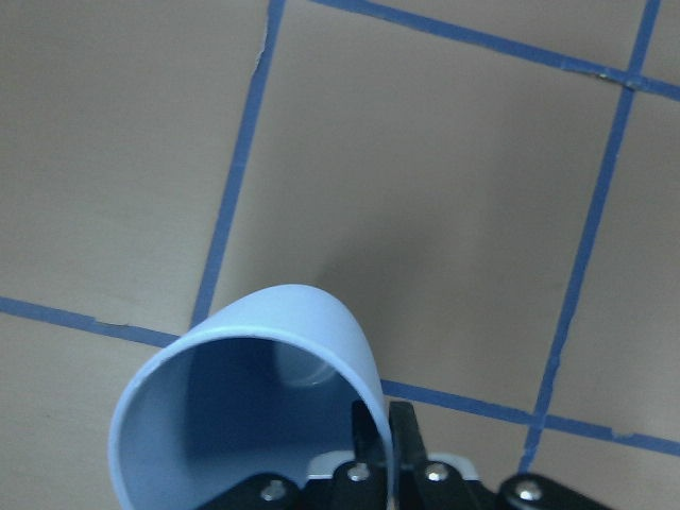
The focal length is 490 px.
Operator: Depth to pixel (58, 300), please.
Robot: 0.317 m
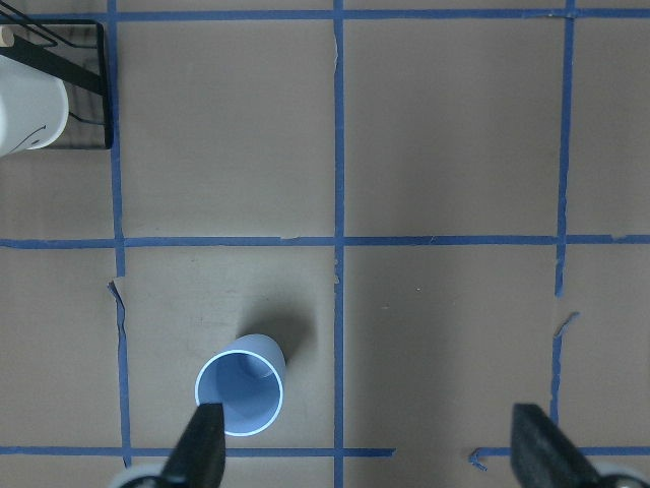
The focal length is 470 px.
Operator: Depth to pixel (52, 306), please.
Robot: 0.524 m
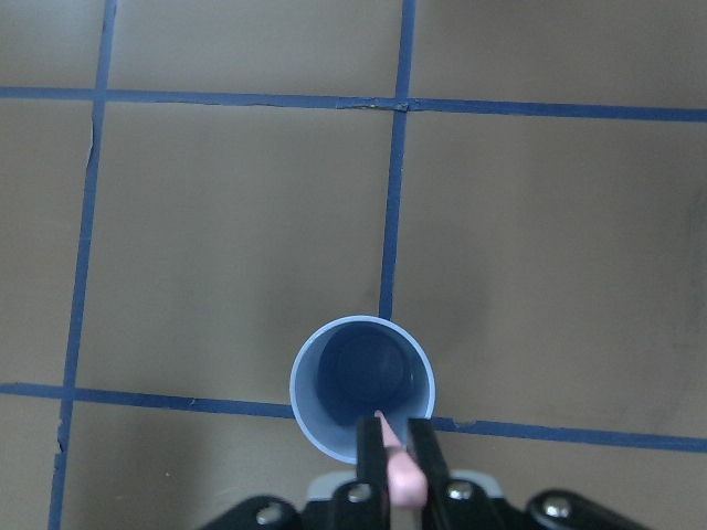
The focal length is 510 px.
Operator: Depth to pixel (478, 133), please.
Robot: 0.389 m
